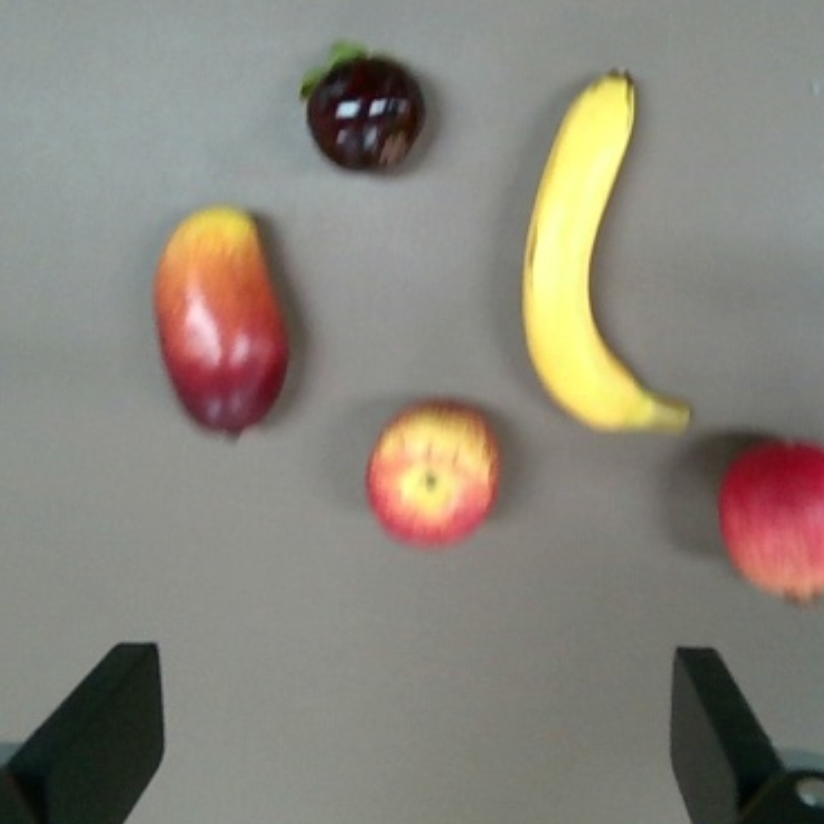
Suppose the planner mirrors the frame horizontally. Which side, left or right, holds the banana?
(A) right
(B) left
Answer:
(B) left
A crop window starts centred on the image; to move it farther from the banana, should it slide right or left?
(A) left
(B) right
Answer:
(A) left
